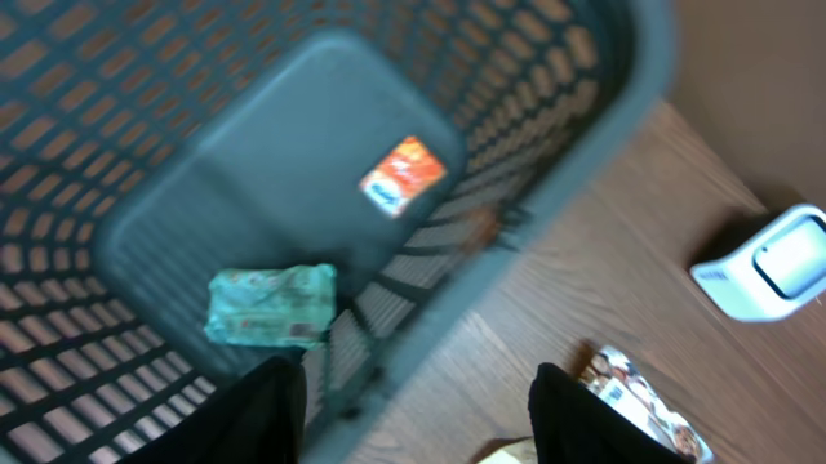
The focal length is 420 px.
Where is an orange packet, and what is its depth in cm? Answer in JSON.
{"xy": [408, 172], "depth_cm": 42.6}
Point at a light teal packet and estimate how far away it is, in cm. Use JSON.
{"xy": [271, 304], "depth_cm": 38.5}
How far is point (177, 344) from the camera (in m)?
0.395
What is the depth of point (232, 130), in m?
0.434
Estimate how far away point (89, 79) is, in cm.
29.2
